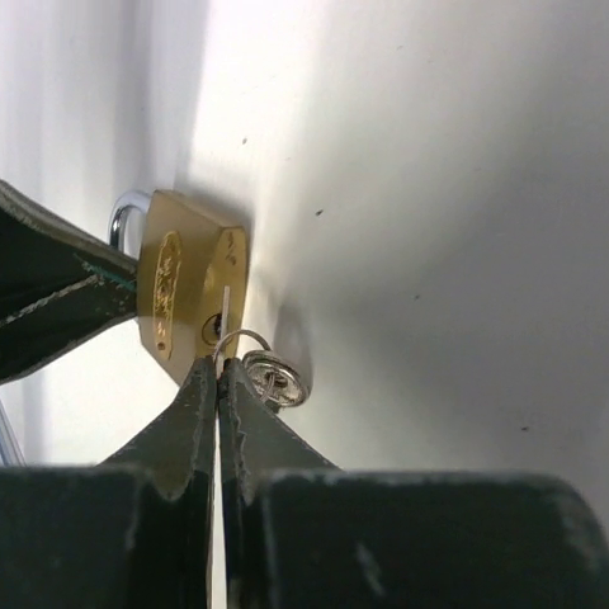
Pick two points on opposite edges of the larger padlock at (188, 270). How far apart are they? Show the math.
Physical span ≈ 5.9 cm
Edge pixels: (163, 191), (214, 348)
Apparent span = √((214 - 163)² + (348 - 191)²) = 165 px
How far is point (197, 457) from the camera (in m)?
0.081
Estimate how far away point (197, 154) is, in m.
0.200
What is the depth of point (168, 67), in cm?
21.4
